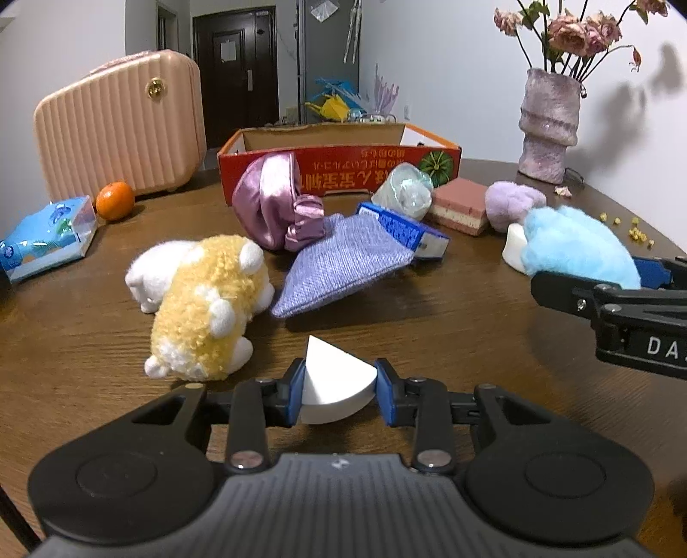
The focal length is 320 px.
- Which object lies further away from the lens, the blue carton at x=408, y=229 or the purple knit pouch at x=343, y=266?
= blue carton
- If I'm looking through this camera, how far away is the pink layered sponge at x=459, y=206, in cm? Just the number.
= 32.2
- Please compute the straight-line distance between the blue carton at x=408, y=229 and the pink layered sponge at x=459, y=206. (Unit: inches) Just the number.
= 4.3
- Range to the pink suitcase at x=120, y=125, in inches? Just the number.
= 14.1
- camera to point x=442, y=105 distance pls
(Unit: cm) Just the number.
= 131.3
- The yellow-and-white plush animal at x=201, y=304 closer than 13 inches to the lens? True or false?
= True.
